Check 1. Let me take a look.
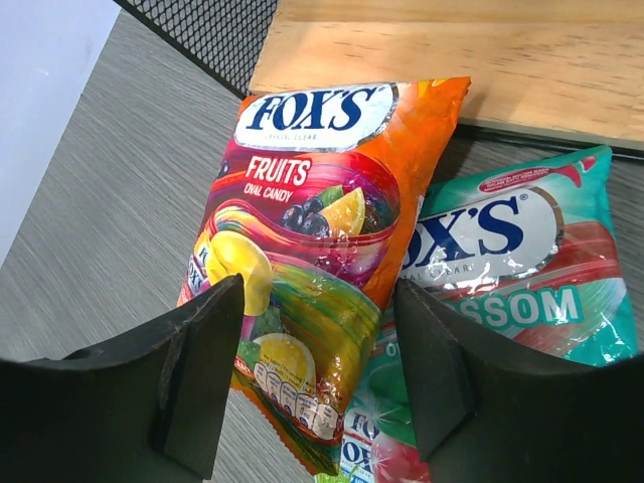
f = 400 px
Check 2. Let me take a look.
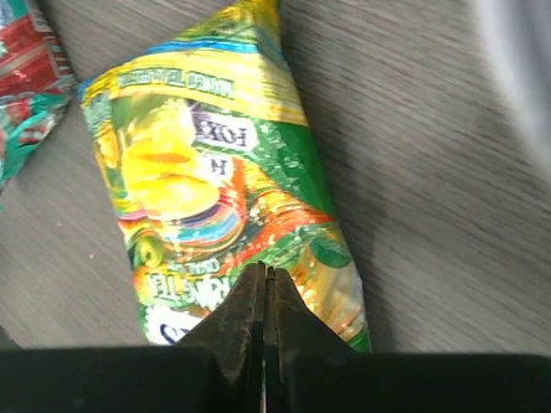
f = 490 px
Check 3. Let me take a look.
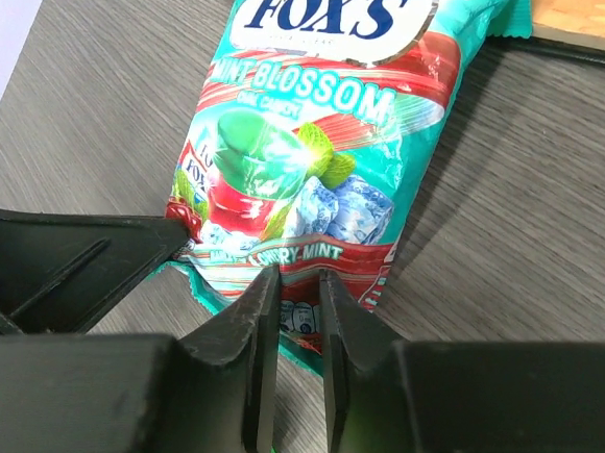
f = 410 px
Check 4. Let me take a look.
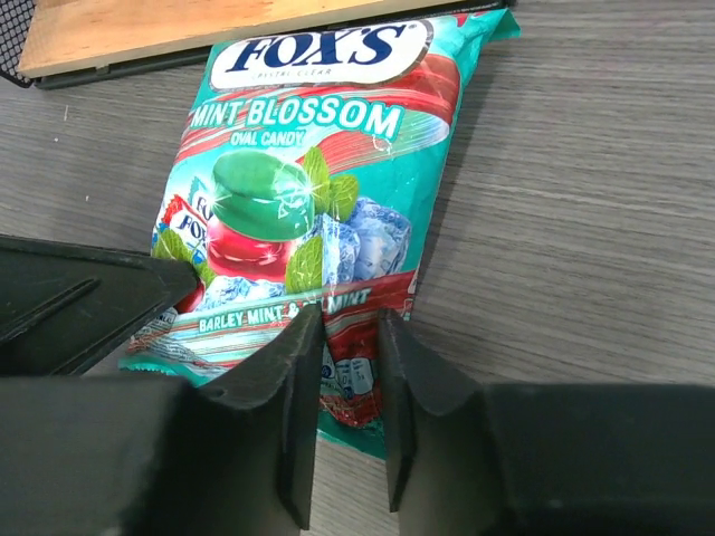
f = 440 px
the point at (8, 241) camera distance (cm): 14
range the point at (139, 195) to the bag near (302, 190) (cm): 12
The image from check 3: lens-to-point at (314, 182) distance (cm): 14
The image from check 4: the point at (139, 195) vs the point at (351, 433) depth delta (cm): 8
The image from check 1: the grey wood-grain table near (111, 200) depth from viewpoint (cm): 30
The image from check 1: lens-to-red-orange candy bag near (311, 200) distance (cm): 14
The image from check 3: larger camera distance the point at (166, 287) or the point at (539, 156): point at (166, 287)
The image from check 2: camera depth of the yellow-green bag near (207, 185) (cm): 18
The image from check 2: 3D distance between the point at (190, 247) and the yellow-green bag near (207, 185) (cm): 3
